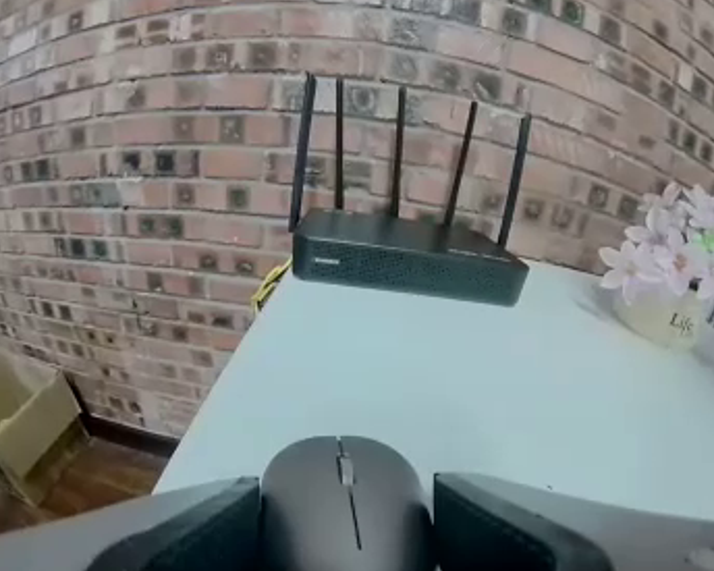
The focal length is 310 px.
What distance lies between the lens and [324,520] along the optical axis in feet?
0.245

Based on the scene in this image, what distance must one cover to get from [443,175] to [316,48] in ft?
0.966

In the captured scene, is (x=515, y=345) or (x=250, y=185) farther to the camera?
(x=250, y=185)

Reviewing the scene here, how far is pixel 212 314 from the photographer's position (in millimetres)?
636

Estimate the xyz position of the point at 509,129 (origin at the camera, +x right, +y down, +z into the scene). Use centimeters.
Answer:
(25.8, -26.9, 48.8)

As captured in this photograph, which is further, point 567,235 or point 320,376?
point 567,235

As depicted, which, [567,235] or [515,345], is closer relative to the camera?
[515,345]

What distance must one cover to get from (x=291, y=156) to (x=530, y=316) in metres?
0.440

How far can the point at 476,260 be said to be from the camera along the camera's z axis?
0.312 m

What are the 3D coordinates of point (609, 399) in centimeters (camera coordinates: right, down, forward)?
(19.7, 8.3, 19.6)

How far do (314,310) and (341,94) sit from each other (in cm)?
32.8

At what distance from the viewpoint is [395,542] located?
7.1cm

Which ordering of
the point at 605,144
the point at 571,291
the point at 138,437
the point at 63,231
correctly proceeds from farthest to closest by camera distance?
the point at 138,437, the point at 63,231, the point at 605,144, the point at 571,291

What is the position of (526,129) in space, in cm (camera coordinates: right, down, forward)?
(22.3, -21.0, 37.5)

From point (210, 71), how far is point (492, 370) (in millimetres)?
609

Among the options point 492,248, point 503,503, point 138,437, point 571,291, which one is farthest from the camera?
point 138,437

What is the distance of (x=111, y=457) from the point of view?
77.2 centimetres

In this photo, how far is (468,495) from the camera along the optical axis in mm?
67

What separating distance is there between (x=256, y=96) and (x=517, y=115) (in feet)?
1.431

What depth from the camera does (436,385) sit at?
191 millimetres

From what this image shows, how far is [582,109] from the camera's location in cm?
46.1

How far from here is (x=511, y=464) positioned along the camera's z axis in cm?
13.8

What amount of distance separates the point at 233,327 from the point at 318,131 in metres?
0.427
